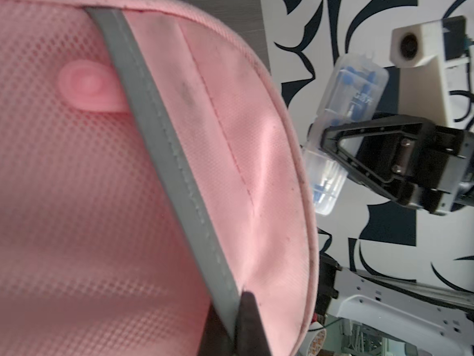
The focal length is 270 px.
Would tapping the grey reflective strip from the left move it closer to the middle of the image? yes
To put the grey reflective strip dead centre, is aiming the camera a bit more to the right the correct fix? no
